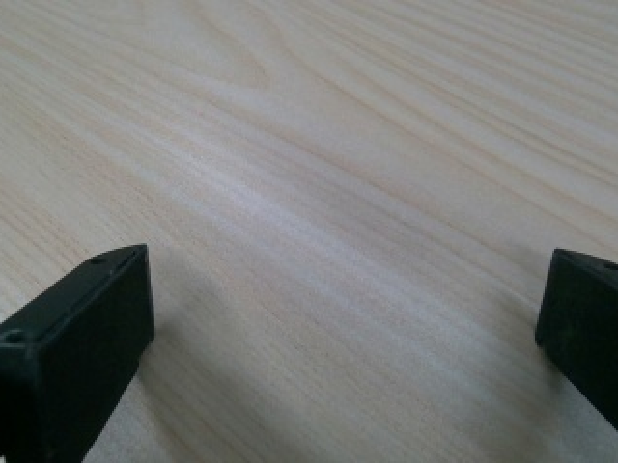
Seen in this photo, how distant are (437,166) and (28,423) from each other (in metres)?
0.109

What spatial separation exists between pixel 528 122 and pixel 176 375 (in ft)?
0.402

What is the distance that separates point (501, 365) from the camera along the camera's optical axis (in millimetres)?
95

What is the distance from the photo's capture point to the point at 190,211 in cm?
11.3

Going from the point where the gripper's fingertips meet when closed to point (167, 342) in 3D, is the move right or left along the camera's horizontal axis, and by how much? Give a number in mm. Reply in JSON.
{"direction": "left", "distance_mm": 40}

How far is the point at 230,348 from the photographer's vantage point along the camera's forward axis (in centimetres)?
9.7

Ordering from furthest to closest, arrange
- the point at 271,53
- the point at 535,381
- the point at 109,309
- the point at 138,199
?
1. the point at 271,53
2. the point at 138,199
3. the point at 535,381
4. the point at 109,309

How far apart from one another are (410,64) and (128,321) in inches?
4.65

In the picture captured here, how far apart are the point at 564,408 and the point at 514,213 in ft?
0.161

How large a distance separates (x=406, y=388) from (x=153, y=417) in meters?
0.055

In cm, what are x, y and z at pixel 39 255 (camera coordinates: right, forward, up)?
(-6.9, 10.7, -0.6)

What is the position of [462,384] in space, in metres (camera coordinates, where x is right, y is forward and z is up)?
(0.034, 0.093, -0.034)

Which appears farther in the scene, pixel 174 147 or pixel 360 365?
pixel 174 147

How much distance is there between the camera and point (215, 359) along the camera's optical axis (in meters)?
0.095

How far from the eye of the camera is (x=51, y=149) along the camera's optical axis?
0.122 m

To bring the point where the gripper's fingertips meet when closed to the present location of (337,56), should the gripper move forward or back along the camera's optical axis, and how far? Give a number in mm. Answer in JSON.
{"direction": "forward", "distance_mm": 29}

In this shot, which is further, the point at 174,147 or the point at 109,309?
the point at 174,147

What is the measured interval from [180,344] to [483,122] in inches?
4.23

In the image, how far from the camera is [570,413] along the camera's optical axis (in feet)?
0.299

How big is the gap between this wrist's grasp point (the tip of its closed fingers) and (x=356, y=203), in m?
0.015

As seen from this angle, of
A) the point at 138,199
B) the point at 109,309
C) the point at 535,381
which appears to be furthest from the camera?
the point at 138,199

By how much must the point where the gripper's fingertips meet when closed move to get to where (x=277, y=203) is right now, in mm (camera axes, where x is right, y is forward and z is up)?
(-16, 2, 14)

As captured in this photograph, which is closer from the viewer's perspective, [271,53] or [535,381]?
[535,381]

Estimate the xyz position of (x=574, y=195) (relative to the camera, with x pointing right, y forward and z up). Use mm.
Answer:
(74, 117, 10)

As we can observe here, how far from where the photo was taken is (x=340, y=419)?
90 millimetres

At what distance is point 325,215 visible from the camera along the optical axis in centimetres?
11.3

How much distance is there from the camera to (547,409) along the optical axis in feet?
0.300
